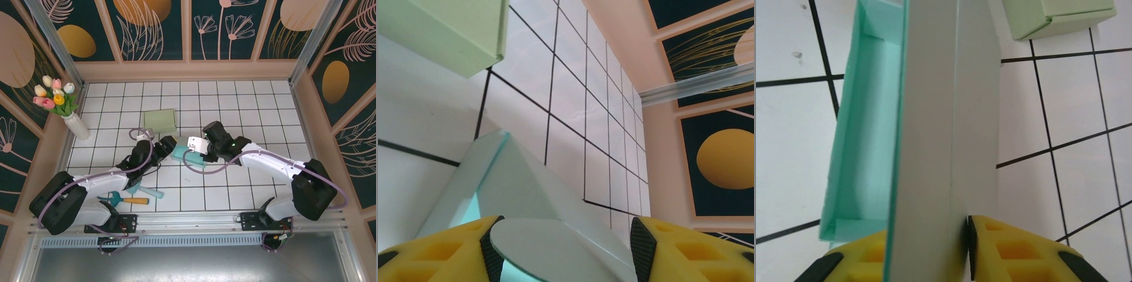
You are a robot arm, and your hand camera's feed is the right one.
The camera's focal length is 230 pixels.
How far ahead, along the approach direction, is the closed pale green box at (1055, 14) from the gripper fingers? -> 0.167 metres
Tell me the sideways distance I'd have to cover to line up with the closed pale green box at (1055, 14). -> 0.097 metres to the right
